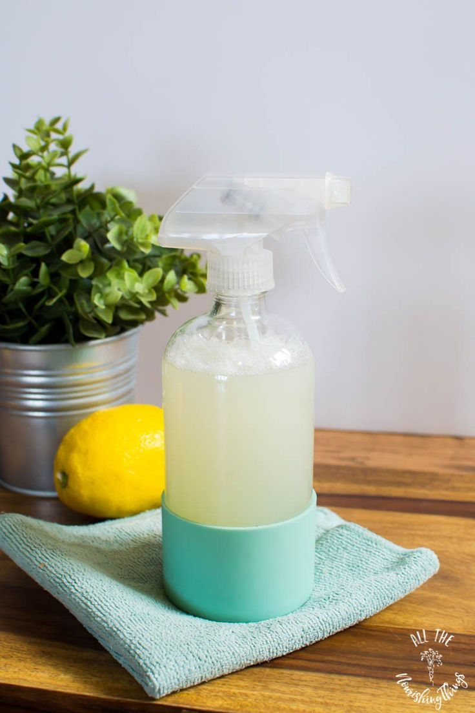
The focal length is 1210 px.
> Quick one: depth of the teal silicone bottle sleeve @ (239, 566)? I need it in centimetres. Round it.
59
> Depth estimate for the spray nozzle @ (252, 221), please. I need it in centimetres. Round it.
58
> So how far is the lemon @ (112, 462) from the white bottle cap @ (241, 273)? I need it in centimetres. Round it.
17
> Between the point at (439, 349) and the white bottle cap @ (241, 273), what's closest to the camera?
white bottle cap @ (241, 273)
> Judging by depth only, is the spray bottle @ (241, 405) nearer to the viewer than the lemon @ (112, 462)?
Yes
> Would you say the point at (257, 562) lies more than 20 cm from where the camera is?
Yes
